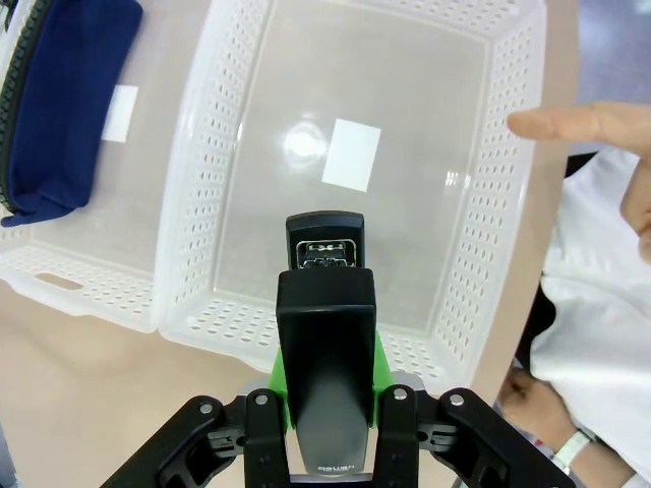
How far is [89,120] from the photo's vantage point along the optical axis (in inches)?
10.04

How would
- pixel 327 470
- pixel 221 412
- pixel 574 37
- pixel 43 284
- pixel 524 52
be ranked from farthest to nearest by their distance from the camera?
1. pixel 574 37
2. pixel 43 284
3. pixel 524 52
4. pixel 327 470
5. pixel 221 412

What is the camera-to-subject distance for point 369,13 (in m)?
0.255

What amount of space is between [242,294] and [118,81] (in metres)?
0.220

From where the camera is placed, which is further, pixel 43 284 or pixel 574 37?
pixel 574 37

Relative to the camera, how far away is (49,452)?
0.341m

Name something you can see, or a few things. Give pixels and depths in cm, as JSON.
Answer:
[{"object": "black stapler", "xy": [326, 337], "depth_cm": 9.1}]

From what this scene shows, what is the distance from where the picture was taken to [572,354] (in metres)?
0.299

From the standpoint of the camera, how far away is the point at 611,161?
0.299 meters

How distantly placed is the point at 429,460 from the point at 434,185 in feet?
0.869

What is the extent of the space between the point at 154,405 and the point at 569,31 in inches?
21.55

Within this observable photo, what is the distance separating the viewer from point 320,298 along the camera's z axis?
8.9cm

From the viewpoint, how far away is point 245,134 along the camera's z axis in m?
0.276

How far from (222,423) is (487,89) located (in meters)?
0.289

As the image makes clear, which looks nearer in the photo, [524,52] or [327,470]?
[327,470]

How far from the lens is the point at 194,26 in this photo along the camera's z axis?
10.13 inches

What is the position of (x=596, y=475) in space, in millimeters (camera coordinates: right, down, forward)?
(292, 242, 264)

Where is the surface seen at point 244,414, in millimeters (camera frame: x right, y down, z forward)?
(-24, 49, 101)
